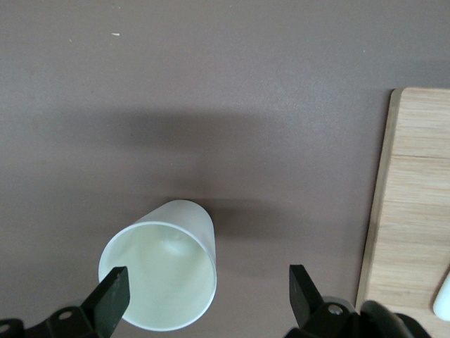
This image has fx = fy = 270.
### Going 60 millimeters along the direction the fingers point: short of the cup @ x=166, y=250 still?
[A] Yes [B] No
[A] Yes

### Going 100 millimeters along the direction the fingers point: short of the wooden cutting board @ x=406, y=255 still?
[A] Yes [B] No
[B] No

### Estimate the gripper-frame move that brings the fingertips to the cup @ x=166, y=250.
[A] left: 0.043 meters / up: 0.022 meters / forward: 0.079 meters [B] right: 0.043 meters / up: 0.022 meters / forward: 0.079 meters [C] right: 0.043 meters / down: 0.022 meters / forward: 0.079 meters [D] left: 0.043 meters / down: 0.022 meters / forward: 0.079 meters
[D] left: 0.043 meters / down: 0.022 meters / forward: 0.079 meters

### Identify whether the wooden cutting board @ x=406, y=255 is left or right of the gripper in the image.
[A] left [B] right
[B] right

